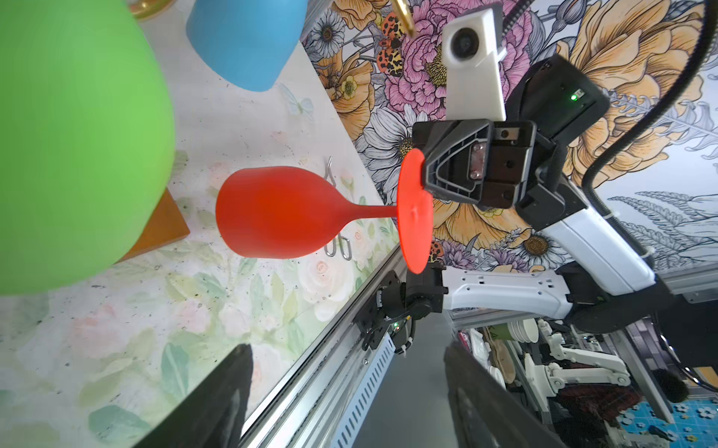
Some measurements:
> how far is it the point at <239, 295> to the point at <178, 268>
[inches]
3.1 inches
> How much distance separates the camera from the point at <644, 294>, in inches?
13.8 inches
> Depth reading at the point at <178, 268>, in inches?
11.8 inches
